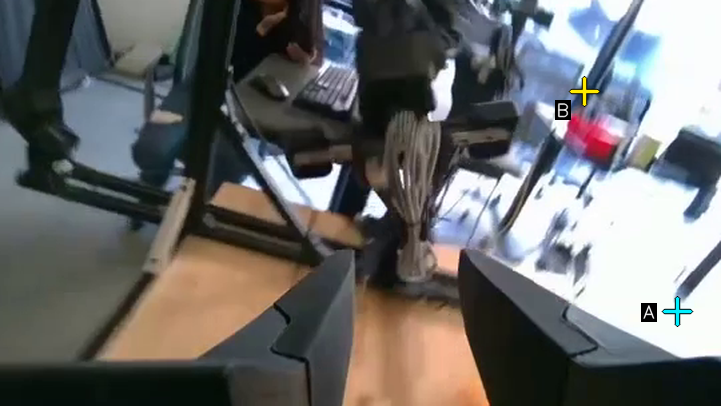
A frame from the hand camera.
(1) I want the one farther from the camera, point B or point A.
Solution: point B
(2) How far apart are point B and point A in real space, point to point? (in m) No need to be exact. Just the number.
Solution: 1.7
